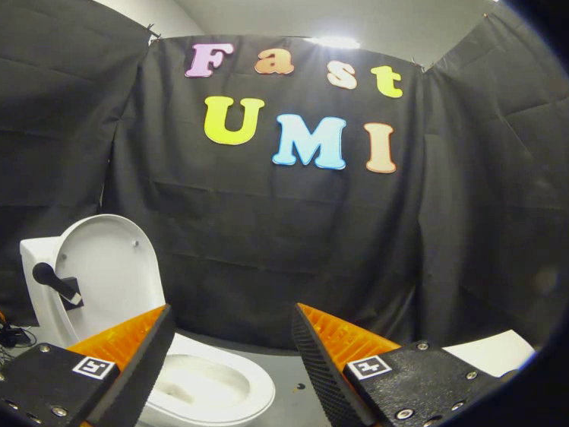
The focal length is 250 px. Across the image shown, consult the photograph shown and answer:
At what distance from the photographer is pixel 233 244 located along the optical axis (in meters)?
1.116

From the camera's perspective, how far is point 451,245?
2.720ft

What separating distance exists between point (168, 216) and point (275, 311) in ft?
2.432

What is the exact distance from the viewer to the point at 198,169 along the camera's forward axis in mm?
1152

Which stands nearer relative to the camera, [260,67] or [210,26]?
[260,67]

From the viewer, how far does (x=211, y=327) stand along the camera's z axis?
42.80 inches

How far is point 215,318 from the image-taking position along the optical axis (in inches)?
42.89

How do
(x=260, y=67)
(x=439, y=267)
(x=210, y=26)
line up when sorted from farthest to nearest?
(x=210, y=26), (x=260, y=67), (x=439, y=267)

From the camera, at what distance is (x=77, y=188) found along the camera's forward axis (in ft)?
2.989

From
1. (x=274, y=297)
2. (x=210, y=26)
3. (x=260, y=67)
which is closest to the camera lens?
(x=274, y=297)

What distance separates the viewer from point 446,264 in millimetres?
825

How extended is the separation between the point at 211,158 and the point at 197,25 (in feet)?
9.566

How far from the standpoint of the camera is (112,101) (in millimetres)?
1029

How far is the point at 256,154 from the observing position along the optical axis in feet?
3.843

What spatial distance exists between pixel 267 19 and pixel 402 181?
2855mm

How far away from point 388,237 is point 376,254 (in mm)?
110

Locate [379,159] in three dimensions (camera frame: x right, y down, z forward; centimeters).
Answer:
(47.9, -29.4, 114.9)

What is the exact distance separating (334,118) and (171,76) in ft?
3.269

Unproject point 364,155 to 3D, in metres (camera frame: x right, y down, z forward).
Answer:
(0.401, -0.319, 1.156)

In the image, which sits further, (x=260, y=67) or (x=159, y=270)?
(x=260, y=67)

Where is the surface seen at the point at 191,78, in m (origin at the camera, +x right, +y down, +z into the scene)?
(-0.518, -0.929, 1.206)

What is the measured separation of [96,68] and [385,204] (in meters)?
1.767

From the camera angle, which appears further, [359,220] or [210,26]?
[210,26]
